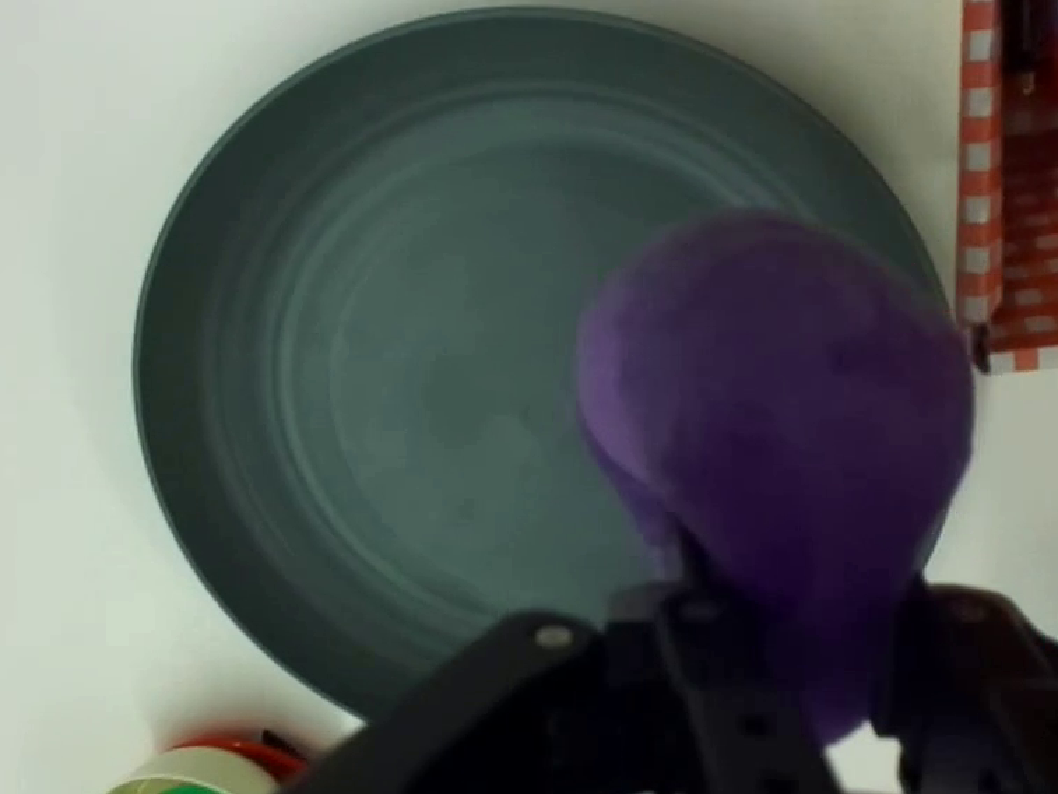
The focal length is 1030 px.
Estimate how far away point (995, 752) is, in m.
0.096
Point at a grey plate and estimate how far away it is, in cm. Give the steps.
Pixel: (411, 211)
Endpoints: (201, 575), (743, 64)
Size in pixels = sqrt((743 - 201)^2 + (575 - 64)^2) = 745 px
Physical size: about 23.8 cm
Depth = focal length * physical size / size in pixels = 1030 * 23.8 / 745 = 32.9 cm
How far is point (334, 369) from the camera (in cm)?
34.4
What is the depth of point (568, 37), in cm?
27.4
